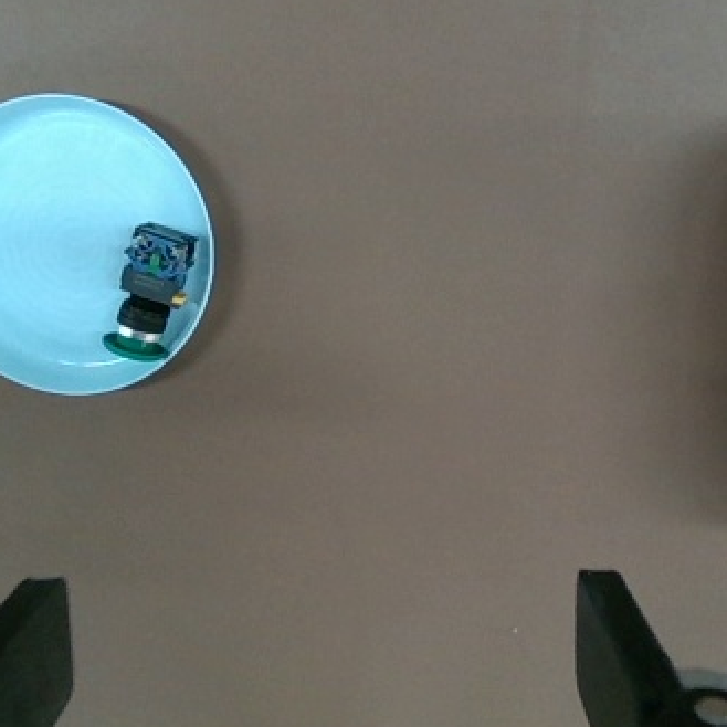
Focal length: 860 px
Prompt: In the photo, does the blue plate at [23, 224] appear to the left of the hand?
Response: yes

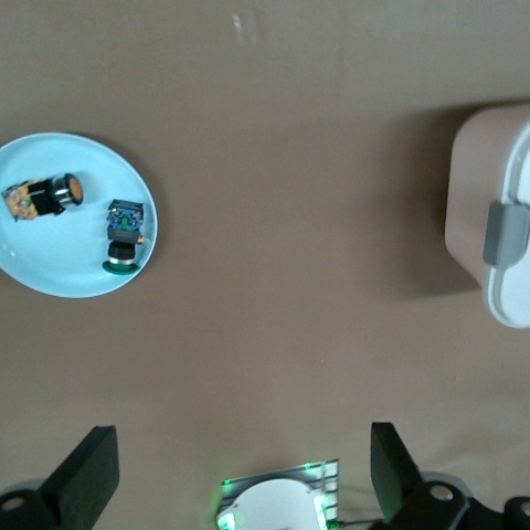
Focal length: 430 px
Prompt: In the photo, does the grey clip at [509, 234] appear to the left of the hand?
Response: no

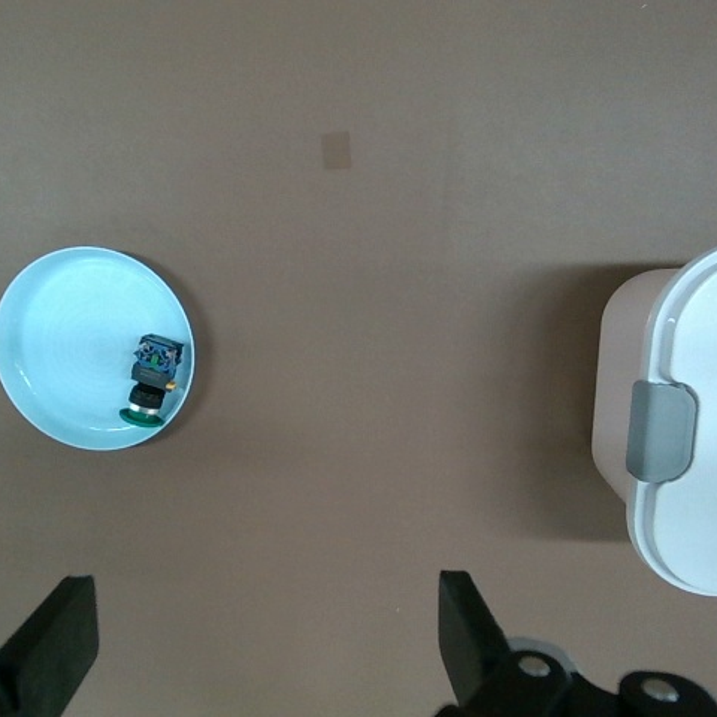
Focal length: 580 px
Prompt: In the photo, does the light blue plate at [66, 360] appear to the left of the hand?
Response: yes

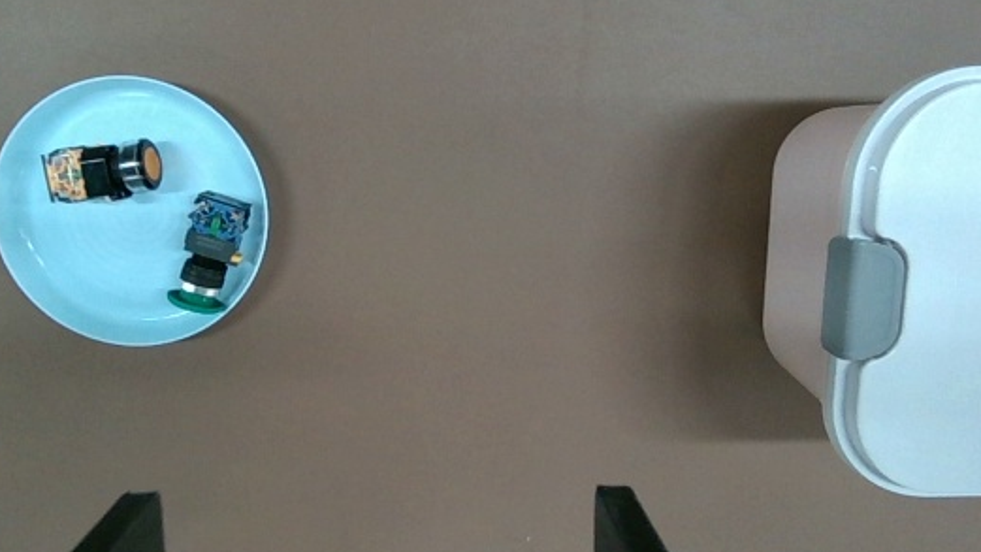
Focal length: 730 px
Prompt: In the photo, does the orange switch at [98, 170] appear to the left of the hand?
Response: yes

